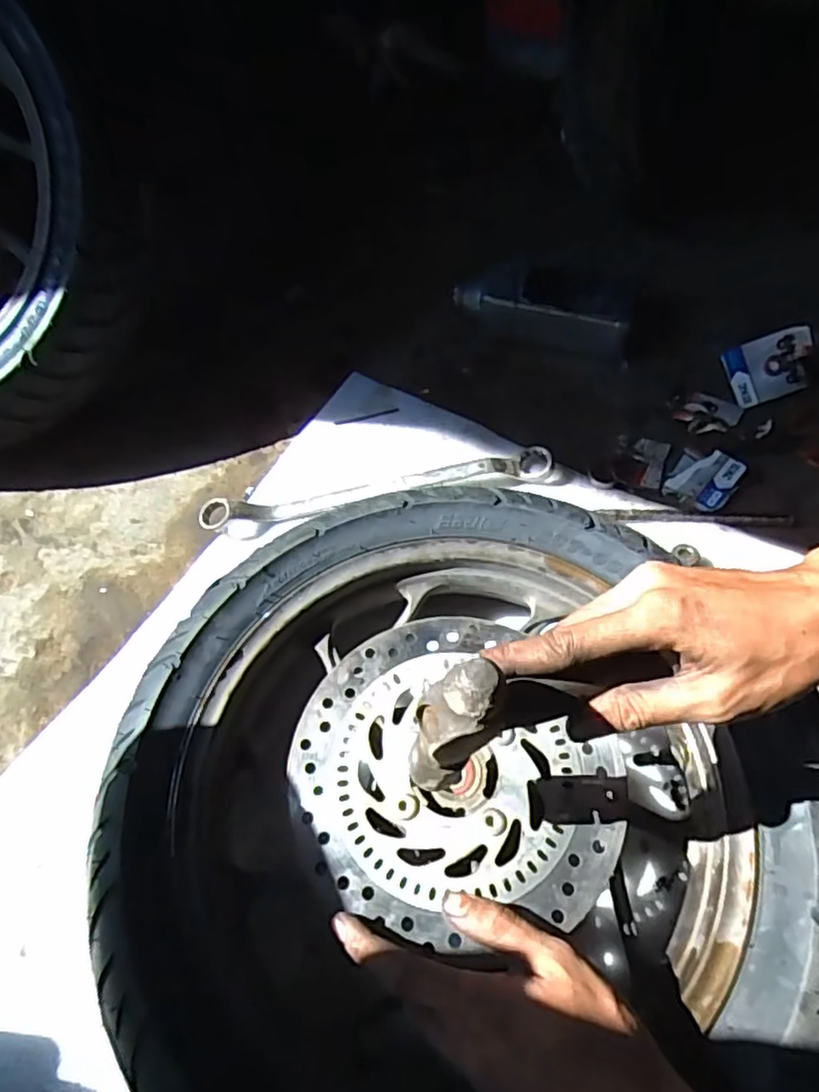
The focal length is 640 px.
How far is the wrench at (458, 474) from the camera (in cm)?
65.9
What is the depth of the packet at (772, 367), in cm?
70.1
